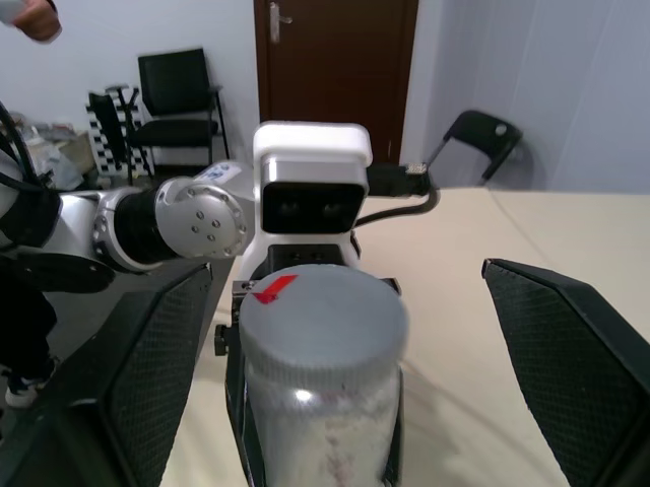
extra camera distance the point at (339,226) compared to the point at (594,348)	12 cm
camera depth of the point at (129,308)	7 cm
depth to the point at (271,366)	9 cm
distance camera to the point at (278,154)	16 cm
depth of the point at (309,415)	9 cm
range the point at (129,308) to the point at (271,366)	3 cm
